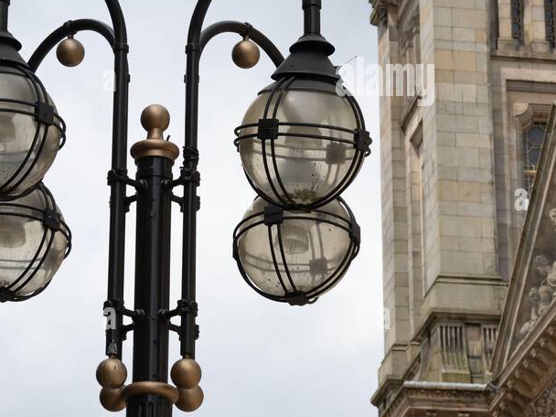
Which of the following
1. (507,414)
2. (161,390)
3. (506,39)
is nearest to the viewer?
(161,390)

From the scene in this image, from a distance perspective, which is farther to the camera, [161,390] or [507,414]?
[507,414]

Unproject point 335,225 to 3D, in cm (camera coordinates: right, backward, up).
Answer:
(38, -1424, -11)

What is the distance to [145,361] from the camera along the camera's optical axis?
13593mm

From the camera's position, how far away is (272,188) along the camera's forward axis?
13.8m

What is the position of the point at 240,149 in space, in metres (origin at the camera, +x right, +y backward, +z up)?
(-0.25, -13.94, 0.39)

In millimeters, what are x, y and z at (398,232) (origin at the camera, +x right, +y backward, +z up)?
(3404, -60073, -689)

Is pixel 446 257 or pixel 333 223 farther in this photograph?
pixel 446 257

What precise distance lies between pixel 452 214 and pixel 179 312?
40.9 metres

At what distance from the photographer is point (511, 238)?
180 feet

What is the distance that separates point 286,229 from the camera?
14.2m

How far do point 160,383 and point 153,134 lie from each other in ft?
6.01

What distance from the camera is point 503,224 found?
54.9m

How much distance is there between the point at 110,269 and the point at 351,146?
1757 millimetres

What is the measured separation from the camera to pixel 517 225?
5482 cm

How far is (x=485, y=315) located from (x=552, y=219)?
8.58 metres

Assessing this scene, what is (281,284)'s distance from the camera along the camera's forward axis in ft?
46.7

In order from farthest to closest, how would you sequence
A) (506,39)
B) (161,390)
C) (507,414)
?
(506,39) → (507,414) → (161,390)

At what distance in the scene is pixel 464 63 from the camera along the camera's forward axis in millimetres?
56058

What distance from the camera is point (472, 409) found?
49.3 m

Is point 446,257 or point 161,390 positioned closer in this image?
point 161,390

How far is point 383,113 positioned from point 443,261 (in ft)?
31.7

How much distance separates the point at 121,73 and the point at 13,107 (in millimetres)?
1044
